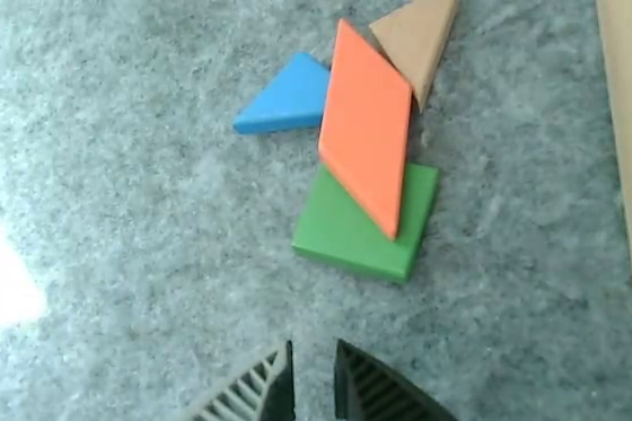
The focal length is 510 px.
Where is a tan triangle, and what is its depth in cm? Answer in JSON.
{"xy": [419, 34], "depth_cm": 15.1}
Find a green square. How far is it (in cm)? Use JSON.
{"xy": [351, 231], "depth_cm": 14.4}
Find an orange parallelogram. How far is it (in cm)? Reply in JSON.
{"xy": [366, 124], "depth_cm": 14.8}
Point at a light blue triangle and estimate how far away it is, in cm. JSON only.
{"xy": [283, 102], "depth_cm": 15.2}
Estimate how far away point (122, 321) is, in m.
0.156
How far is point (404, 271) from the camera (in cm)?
13.9
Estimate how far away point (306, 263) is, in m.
0.151
